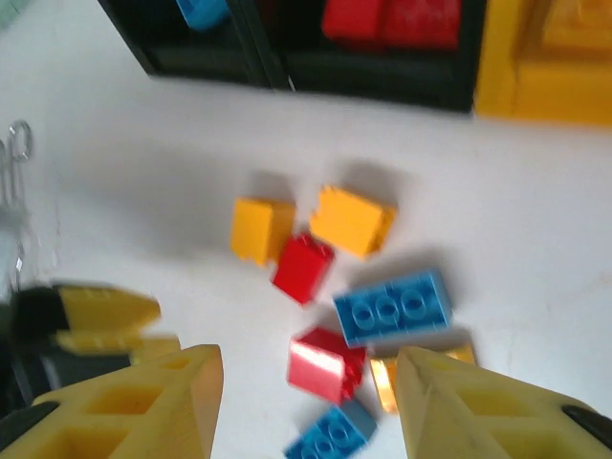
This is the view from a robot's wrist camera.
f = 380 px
How do I get my jaws over to the yellow bin near (506,66)? Need all three directions.
right by 0.083 m, up by 0.063 m, forward by 0.103 m
